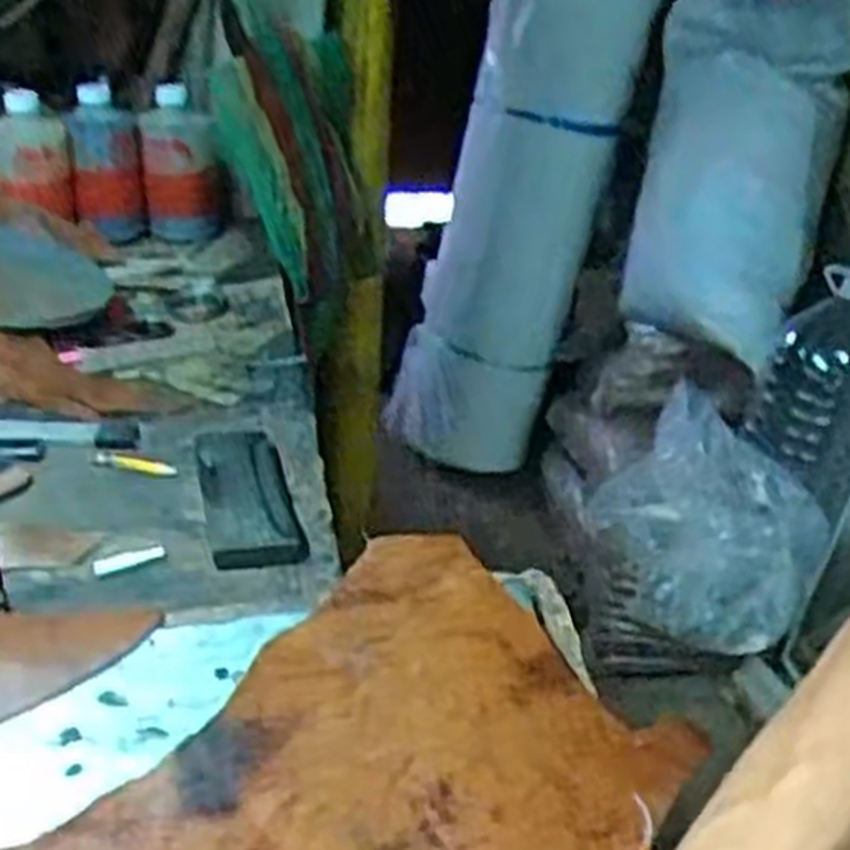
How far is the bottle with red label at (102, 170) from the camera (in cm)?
116.3
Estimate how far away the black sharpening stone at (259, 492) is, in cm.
76.8
